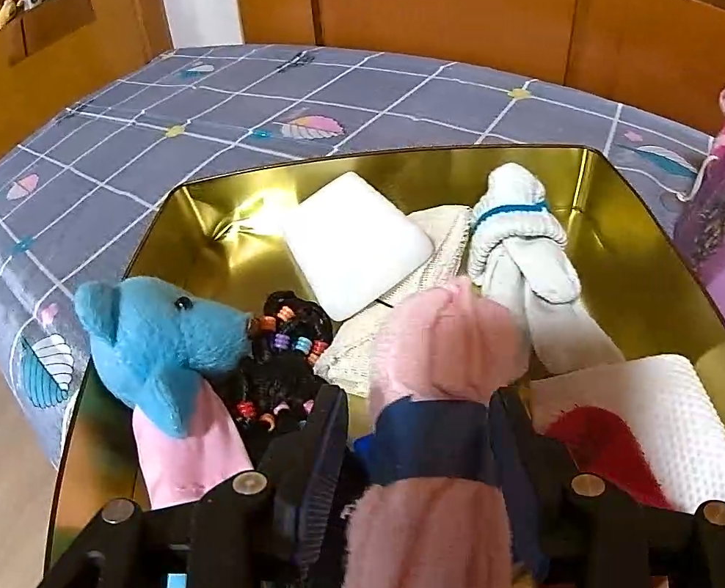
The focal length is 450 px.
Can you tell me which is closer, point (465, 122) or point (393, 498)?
point (393, 498)

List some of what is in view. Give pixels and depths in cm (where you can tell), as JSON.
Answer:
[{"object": "navy band", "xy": [431, 472]}, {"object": "gold tin", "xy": [655, 237], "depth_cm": 19.7}, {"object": "bed", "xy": [141, 134], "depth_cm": 46.0}]

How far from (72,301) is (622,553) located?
34.0 cm

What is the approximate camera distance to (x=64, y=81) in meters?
1.310

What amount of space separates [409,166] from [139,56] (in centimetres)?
183.6

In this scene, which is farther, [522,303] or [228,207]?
[228,207]

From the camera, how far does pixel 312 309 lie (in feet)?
0.712

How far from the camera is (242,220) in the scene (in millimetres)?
297

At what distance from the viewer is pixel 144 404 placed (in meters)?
0.152

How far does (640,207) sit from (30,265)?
1.506 feet

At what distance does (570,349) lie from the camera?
0.194 meters

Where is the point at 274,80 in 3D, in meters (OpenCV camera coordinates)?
(-0.116, -0.266, 0.515)

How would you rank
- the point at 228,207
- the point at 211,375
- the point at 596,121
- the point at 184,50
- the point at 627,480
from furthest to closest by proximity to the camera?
the point at 184,50
the point at 596,121
the point at 228,207
the point at 211,375
the point at 627,480

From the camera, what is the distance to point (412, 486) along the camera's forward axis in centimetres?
11.0

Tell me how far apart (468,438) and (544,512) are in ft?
0.176

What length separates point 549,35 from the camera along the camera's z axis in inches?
16.98

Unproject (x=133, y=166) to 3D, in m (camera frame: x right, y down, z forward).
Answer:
(-0.238, -0.127, 0.409)

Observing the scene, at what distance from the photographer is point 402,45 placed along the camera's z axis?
0.556 metres
